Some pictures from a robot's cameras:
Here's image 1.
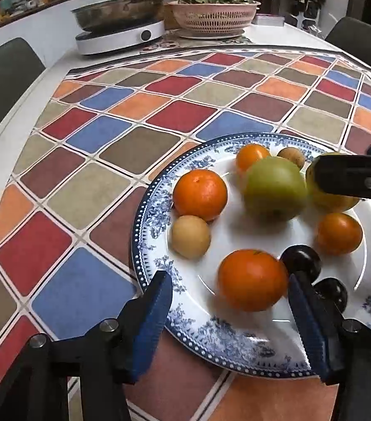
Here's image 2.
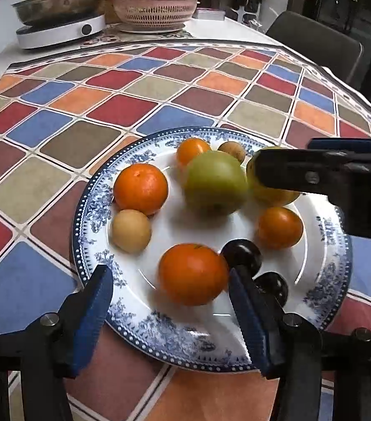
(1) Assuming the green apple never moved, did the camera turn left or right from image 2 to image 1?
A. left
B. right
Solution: A
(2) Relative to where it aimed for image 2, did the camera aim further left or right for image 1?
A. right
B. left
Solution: B
